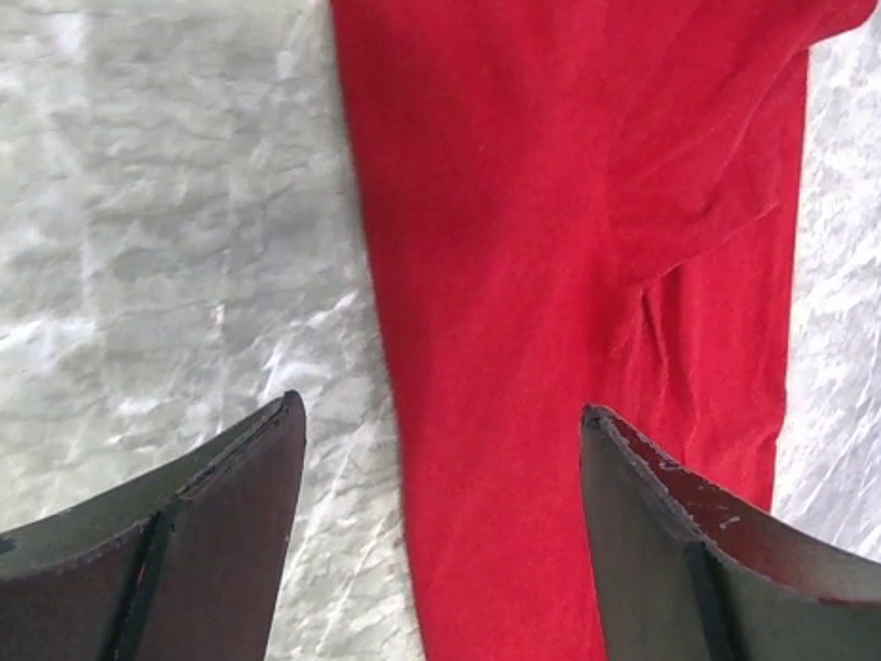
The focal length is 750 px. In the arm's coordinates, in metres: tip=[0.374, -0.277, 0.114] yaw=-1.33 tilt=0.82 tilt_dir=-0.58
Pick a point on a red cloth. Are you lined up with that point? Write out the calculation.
Red cloth: at (572, 48)
Where the gripper would land if lowered straight down: (250, 296)
Offset right in the image ≈ 0.110 m
Offset up in the image ≈ 0.071 m
Image right, in the arm's axes = (cos(yaw), sin(yaw)) = (cos(-1.33), sin(-1.33)) = (0.238, -0.971)
Image up, in the arm's axes = (-sin(yaw), cos(yaw)) = (0.971, 0.238)
Move = offset right · image right + offset up · image up = 0.110 · (0.238, -0.971) + 0.071 · (0.971, 0.238) = (0.095, -0.090) m
New position = tip + move = (0.374, -0.277) + (0.095, -0.090) = (0.469, -0.367) m
Distance to move = √(0.095² + (-0.090)²) = 0.131 m
Lined up (within 0.02 m)? 0.131 ≥ 0.02, so no
